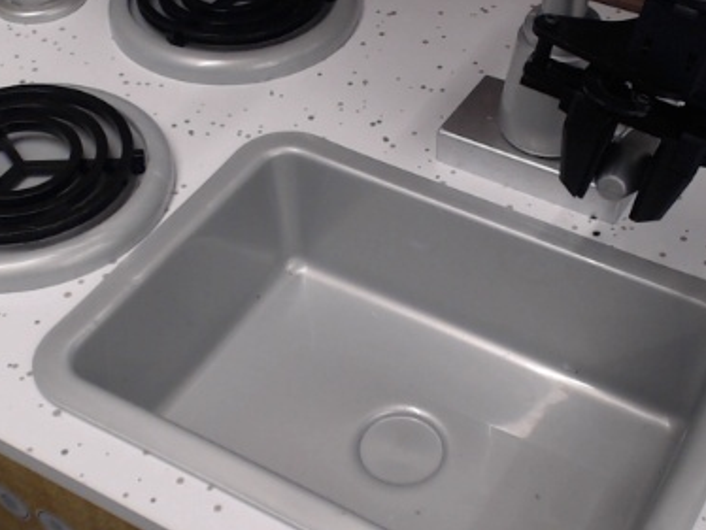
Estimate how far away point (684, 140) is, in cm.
42.3
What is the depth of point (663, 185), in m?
0.442
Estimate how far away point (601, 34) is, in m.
0.430
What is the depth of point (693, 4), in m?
0.378
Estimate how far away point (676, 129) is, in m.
0.432
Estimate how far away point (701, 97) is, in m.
0.413
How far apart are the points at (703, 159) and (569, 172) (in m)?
0.055
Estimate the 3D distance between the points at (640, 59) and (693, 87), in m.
0.021
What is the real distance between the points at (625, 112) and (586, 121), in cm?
1.6
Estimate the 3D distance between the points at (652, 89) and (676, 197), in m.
0.050
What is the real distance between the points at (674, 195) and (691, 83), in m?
0.051
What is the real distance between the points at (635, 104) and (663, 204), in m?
0.042
